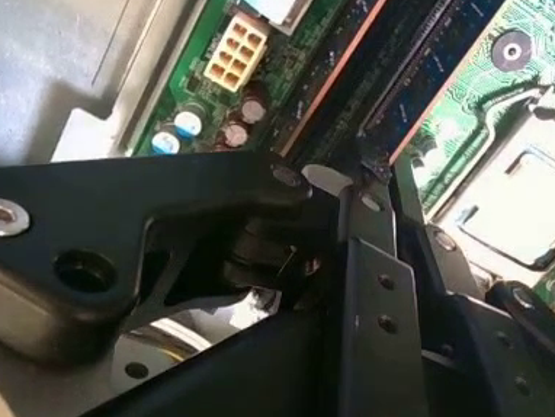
Query: Which of point (361, 243) and point (549, 224) is the camera farther from?
Result: point (549, 224)
Query: Of the two, point (422, 228) and point (86, 390), which is closest to the camera?
Result: point (86, 390)
Query: Estimate the distance that separates point (361, 243) and point (422, 228). Give it in inches. Round it.
Result: about 1 in
Query: Work out how far point (259, 146) is from the camera's viewpoint. Give it in inches. Round it.
Result: about 7 in
